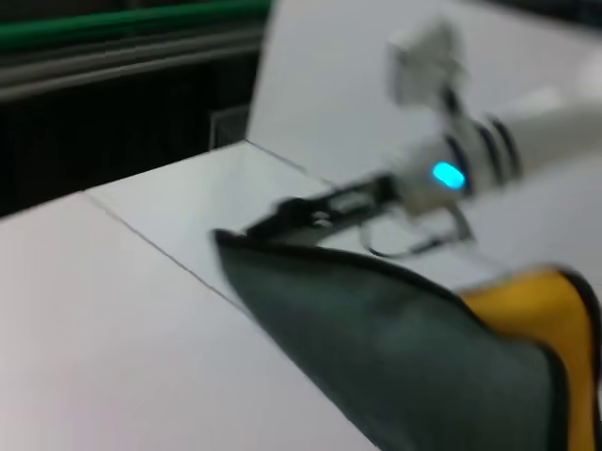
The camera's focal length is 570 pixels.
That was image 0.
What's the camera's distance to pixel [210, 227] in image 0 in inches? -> 35.3 inches
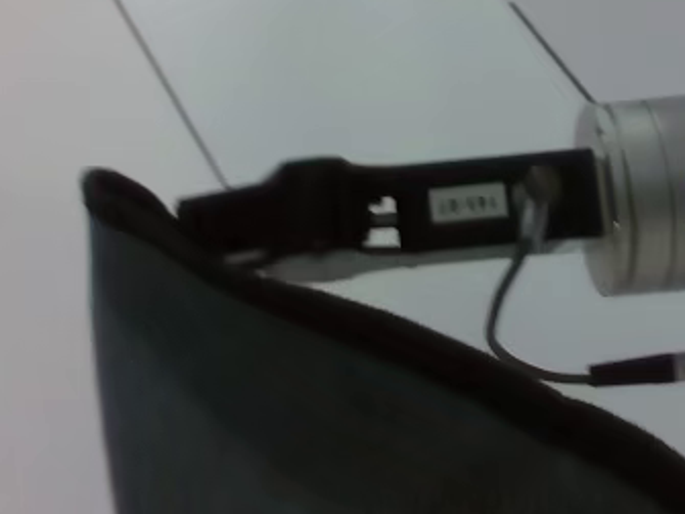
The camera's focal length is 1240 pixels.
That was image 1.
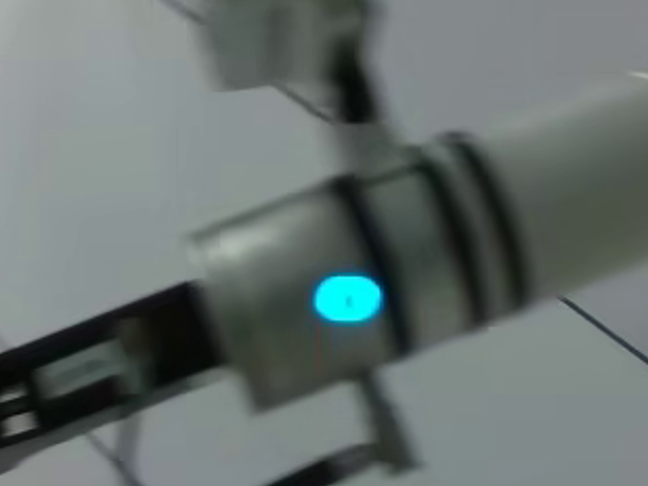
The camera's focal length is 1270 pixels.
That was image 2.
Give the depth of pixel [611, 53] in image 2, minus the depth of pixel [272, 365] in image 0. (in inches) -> 7.1 inches
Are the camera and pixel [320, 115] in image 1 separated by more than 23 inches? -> yep
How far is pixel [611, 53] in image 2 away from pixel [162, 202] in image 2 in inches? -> 12.2 inches
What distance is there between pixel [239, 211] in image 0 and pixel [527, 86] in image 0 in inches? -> 18.6 inches
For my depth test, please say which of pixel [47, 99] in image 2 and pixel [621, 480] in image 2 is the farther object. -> pixel [47, 99] in image 2
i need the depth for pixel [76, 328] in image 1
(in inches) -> 25.7 inches
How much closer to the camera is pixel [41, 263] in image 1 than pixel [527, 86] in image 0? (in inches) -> 6.1 inches
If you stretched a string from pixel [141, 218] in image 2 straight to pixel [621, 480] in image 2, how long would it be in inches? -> 13.6 inches
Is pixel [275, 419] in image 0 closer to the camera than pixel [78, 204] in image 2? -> yep
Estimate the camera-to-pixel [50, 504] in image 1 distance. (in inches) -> 23.0 inches
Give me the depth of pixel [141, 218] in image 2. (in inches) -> 33.5 inches
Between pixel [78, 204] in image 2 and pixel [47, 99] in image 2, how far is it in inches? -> 4.6 inches
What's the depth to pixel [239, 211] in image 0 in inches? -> 37.2 inches
